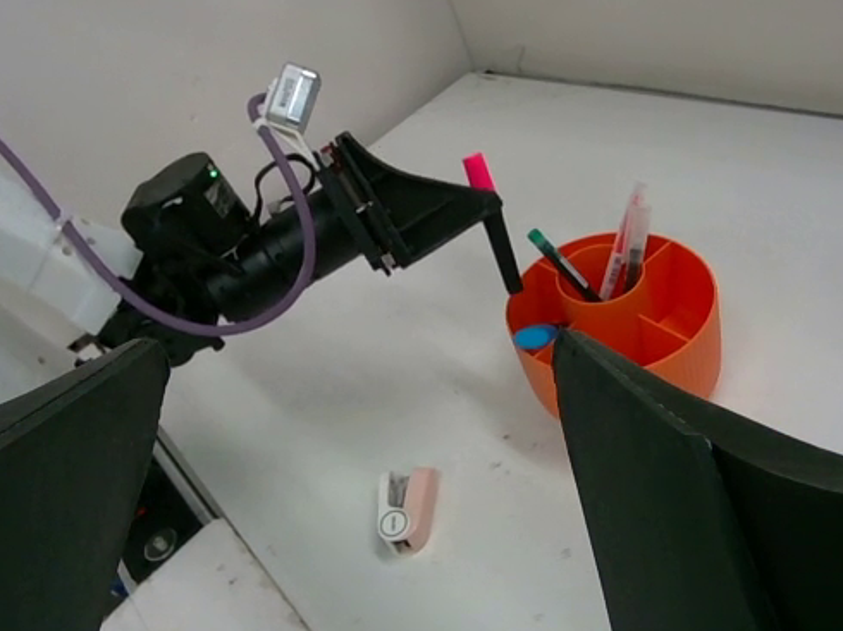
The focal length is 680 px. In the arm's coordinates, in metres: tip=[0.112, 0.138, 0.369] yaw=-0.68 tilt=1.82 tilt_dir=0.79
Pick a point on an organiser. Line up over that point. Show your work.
Organiser: at (663, 324)
Spot straight below the gripper: below the image
Error right in the image ≈ 0.119 m
Error up in the image ≈ 0.262 m
Image right, in the arm's axes = (cos(yaw), sin(yaw)) = (cos(-0.68), sin(-0.68)) = (0.778, -0.629)
Image up, in the arm's axes = (-sin(yaw), cos(yaw)) = (0.629, 0.778)
Move = error right × image right + error up × image up = 0.119 × (0.778, -0.629) + 0.262 × (0.629, 0.778) = (0.257, 0.129) m
Goal = tip + move = (0.112, 0.138) + (0.257, 0.129) = (0.369, 0.267) m
Length of the move = √(0.257² + 0.129²) = 0.288 m
Already lined up (within 0.02 m)? 0.288 ≥ 0.02, so no
